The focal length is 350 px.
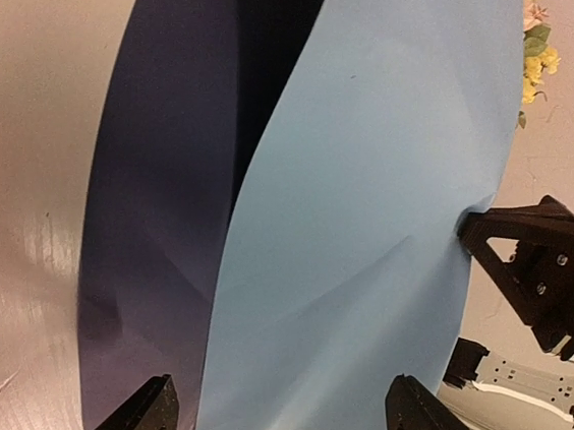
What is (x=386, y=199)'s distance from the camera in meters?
0.15

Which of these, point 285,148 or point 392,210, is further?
point 392,210

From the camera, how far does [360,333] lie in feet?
0.59

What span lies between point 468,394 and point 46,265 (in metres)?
0.90

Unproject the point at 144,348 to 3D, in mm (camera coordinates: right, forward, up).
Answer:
(-53, 113, -49)

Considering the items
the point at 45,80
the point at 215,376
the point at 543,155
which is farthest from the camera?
the point at 543,155

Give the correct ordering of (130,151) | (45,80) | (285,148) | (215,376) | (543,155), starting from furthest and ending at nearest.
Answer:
(543,155) → (215,376) → (285,148) → (130,151) → (45,80)

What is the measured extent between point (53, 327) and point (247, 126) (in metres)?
0.09

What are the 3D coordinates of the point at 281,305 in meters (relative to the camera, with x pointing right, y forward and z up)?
(-0.003, 0.156, -0.042)

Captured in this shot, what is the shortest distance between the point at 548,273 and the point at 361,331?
0.380 ft

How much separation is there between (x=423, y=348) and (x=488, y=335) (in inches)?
25.67

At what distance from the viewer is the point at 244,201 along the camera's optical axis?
0.13 metres

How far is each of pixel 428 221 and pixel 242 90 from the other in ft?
0.37

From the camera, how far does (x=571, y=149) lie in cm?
52.5

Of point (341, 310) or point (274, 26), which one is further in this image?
point (341, 310)

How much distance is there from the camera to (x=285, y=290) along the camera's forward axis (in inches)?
6.05

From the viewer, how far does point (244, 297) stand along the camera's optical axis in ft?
0.47

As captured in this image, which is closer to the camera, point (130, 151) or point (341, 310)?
point (130, 151)

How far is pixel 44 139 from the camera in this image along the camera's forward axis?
0.07m

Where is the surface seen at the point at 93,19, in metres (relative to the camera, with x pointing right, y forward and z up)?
(-0.045, 0.063, 0.046)

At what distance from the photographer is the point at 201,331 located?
135 mm

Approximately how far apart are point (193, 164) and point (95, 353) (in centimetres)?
7.1

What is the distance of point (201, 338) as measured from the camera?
13.7cm
